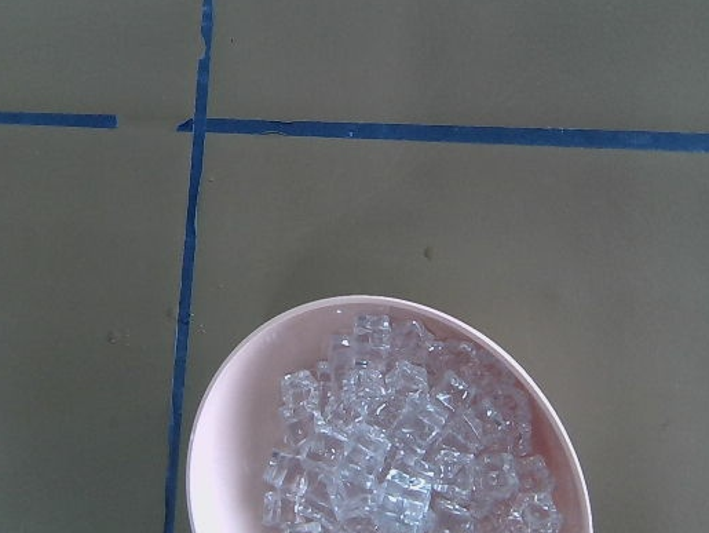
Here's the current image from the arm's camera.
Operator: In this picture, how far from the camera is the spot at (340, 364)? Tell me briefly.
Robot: Close to 14.4 inches.
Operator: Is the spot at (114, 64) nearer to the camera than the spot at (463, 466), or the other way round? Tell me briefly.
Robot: It's the spot at (463, 466).
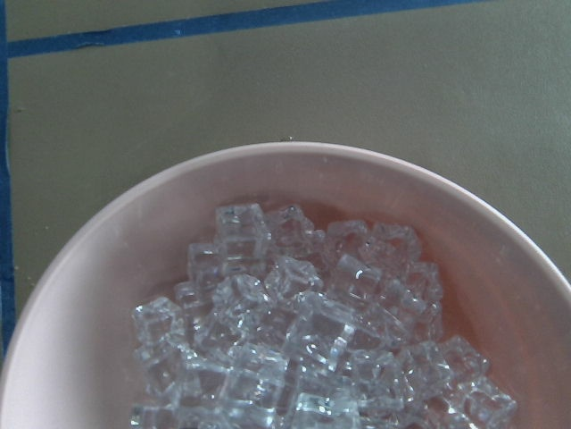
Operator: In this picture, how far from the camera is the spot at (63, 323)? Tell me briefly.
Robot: Close to 6.2 inches.
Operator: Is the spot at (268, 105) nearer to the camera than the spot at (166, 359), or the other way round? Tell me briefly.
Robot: It's the spot at (166, 359).
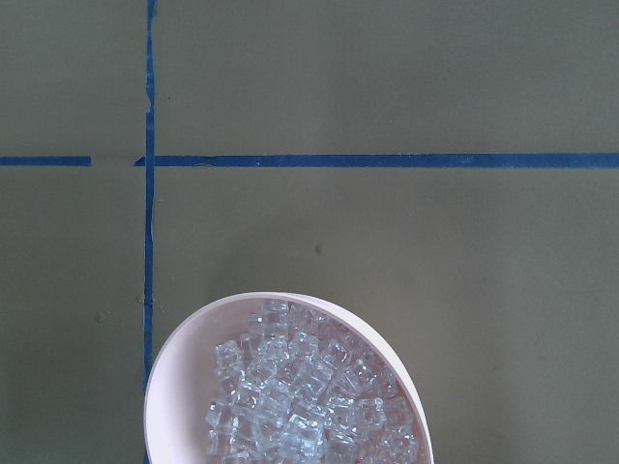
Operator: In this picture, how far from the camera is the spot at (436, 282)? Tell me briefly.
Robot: Close to 13.4 inches.
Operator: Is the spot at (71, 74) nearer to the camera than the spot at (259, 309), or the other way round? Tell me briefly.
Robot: It's the spot at (259, 309).
